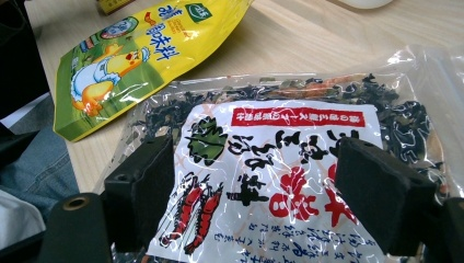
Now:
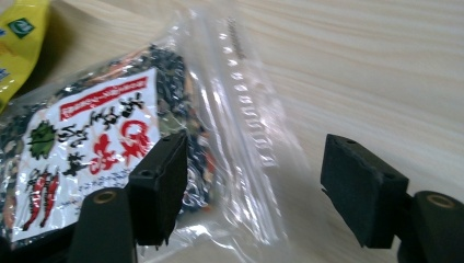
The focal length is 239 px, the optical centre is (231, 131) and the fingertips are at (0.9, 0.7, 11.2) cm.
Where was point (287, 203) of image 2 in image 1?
out of view
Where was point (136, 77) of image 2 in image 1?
[346, 108]
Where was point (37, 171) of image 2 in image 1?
[194, 177]
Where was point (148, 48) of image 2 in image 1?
[363, 78]
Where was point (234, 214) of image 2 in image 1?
out of view
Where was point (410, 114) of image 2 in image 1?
out of view
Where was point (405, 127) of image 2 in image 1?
out of view
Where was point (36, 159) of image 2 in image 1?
[194, 161]
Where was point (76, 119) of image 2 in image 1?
[254, 132]
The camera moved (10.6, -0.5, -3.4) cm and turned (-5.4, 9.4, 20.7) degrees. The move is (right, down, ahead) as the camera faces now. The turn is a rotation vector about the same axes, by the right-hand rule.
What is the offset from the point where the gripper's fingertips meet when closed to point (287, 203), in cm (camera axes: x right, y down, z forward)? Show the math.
Match in image 1: out of view, so can't triangulate
Depth by eye: about 13.3 cm
Right of the camera = (x - centre x) * depth / focal length = (287 - 231) * 13.3 / 239 = 3.1 cm
Down from the camera = (y - centre y) * depth / focal length = (203 - 131) * 13.3 / 239 = 4.0 cm
Offset = (right, down, depth) - fingertips = (3.1, 4.0, 13.3) - (0.9, 0.7, 11.2) = (2.2, 3.3, 2.1) cm
Between the fingers? no
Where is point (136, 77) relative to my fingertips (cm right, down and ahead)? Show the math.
Match in image 1: (346, 108)
Lens distortion: small
With the camera's turn undone = (346, 108) rotated by (5.4, -9.4, -20.7) degrees = (285, 56)
Disparity in x = 285 - 136 = 149 px
Pixels from centre = 285 - 231 = 54 px
Depth = (focal length * move right - pixels from centre * move ahead) / disparity = (239 * 10.6 - 54 * (-3.4)) / 149 = (2533.4 - (-183.6)) / 149 = 2717 / 149 = 18.2 cm
Right of the camera = (x - centre x) * depth / focal length = (136 - 231) * 18.2 / 239 = -7.2 cm
Down from the camera = (y - centre y) * depth / focal length = (77 - 131) * 18.2 / 239 = -4.1 cm
Offset = (right, down, depth) - fingertips = (-7.2, -4.1, 18.2) - (0.9, 0.7, 11.2) = (-8.1, -4.8, 7.0) cm
Between the fingers? no
